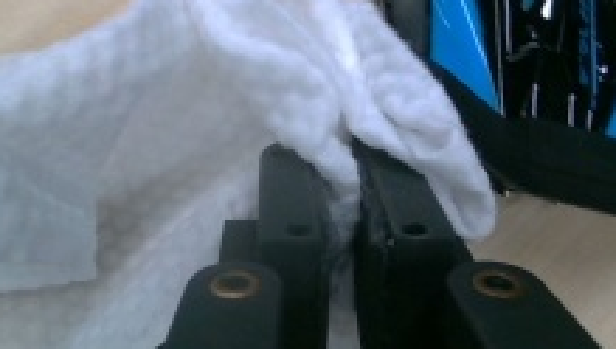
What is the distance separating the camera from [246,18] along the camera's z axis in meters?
0.085

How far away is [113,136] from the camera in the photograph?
3.51 inches

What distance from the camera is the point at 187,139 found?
9.1 cm

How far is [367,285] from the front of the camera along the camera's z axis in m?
0.078

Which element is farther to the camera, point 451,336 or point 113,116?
point 113,116

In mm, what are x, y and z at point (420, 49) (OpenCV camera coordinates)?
(18, -20, 99)

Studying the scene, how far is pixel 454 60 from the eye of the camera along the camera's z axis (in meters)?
0.100

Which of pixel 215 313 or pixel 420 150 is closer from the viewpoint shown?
pixel 215 313

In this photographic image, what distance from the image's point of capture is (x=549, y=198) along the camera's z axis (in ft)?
0.307

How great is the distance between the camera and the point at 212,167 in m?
0.093

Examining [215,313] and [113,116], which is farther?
[113,116]

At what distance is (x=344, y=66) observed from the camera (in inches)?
3.36

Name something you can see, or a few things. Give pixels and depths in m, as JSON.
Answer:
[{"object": "white wipe", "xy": [142, 108], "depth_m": 0.089}]

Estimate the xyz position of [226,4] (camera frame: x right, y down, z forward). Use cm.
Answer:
(-1.2, -2.4, 8.5)

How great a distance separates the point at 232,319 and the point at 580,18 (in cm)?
8.4

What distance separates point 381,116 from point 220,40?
24mm
